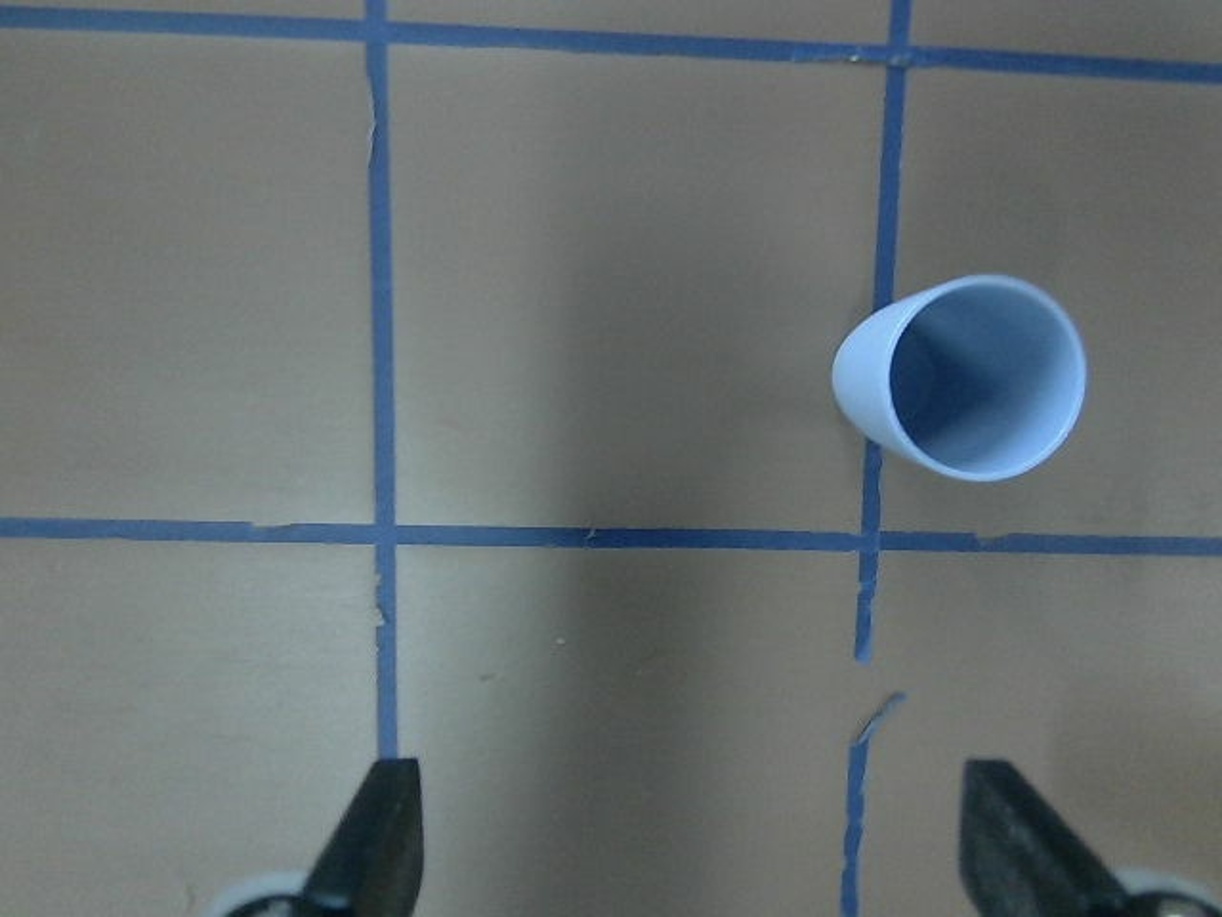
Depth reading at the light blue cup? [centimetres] 44.2
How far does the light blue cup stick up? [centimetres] 8.4
